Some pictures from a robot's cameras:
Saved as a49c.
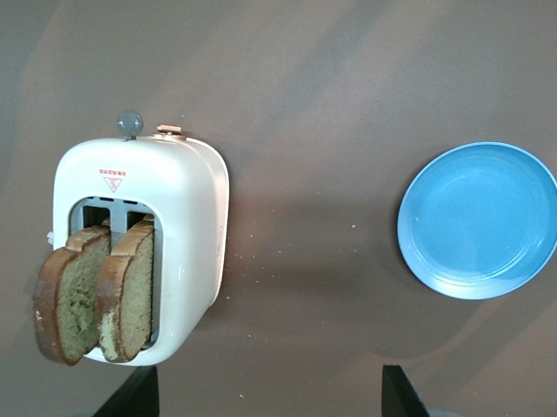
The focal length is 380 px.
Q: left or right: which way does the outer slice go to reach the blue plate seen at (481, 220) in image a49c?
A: right
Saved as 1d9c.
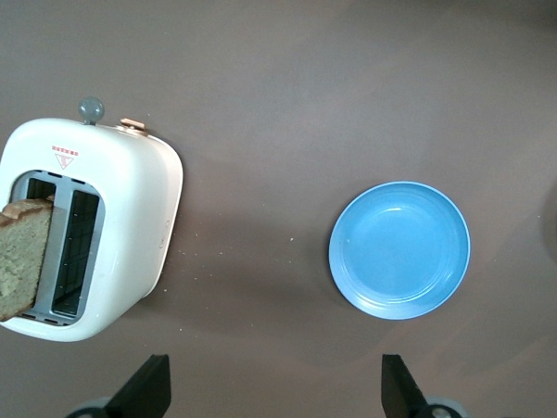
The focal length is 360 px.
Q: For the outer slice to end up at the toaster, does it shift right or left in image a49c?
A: right
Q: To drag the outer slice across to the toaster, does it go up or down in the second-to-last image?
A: up
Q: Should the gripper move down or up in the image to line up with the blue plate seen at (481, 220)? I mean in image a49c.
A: up
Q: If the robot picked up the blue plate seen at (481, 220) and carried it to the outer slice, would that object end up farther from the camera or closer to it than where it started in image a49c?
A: closer
